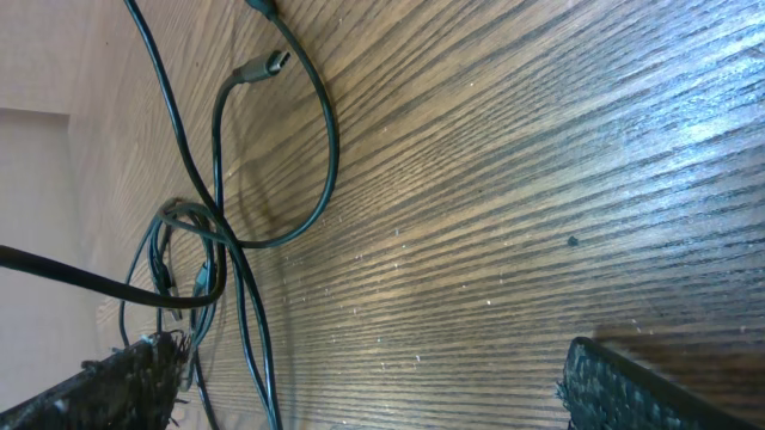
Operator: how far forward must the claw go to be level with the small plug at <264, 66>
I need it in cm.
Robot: Approximately 15.5 cm.
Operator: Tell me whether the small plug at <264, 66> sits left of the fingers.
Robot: Yes.
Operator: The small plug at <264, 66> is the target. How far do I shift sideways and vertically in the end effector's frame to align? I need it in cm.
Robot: Left: 6.4 cm and up: 5.6 cm.
